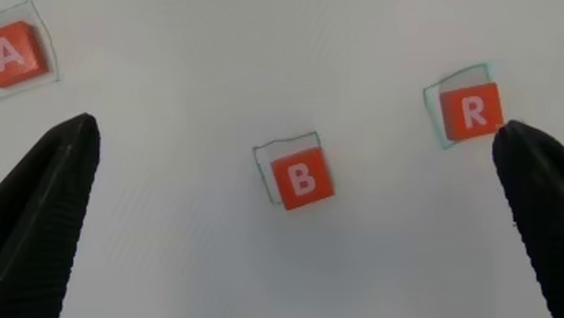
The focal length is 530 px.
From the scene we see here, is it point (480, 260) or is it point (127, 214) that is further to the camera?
point (480, 260)

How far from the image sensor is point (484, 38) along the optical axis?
32.7 cm

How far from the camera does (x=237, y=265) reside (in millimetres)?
320

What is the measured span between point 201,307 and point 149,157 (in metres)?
0.097

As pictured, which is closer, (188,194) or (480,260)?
(188,194)

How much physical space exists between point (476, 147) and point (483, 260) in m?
0.070

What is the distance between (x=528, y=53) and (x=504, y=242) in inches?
4.63

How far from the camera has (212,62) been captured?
31.1 centimetres

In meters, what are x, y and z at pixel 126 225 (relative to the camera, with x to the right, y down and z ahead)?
(-0.094, 0.040, 0.312)

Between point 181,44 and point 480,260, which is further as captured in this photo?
point 480,260

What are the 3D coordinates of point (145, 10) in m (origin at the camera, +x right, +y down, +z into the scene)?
(-0.081, -0.088, 0.306)

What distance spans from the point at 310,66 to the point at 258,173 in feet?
0.235

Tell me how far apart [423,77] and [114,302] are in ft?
0.759

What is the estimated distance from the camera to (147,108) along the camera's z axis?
309mm

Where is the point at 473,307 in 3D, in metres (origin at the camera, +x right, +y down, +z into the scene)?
(0.119, 0.093, 0.336)

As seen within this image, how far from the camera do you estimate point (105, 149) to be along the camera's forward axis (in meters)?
0.308

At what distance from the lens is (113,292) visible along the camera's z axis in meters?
0.313

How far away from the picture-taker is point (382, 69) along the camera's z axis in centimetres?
32.1

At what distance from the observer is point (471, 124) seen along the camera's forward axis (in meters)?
0.316

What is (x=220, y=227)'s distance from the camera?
0.318m

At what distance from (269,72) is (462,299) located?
184 millimetres
